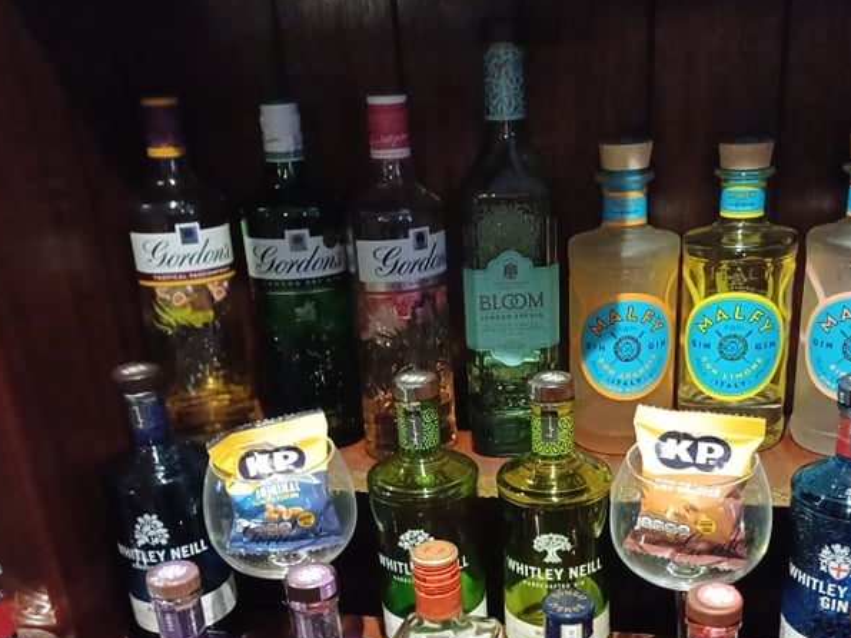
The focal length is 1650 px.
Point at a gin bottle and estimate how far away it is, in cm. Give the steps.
Pixel: (505, 261)
Edges: (505, 29), (505, 454)
Size in pixels = 454 - 29 = 425 px
Actual size ≈ 30.0 cm
Distance from the camera = focal length * actual size / size in pixels = 1650 * 30.0 / 425 = 116.5 cm
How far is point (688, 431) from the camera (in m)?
1.101
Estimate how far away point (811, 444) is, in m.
1.184
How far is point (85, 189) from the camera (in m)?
1.160
